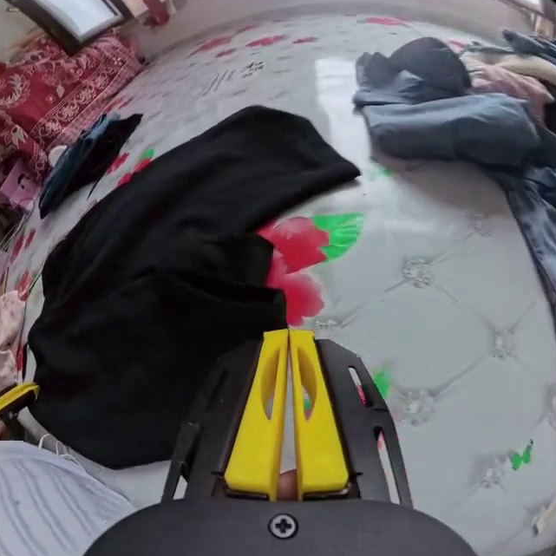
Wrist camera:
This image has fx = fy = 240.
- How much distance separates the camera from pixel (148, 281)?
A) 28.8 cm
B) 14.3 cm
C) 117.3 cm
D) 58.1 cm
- A)
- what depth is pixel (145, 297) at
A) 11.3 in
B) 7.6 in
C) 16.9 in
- A)
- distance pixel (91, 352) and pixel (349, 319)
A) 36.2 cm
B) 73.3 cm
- A)
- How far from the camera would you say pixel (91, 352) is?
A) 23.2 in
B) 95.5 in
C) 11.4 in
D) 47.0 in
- C)
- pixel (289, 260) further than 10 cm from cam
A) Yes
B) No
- A)
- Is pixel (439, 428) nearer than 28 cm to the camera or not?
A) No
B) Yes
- B)
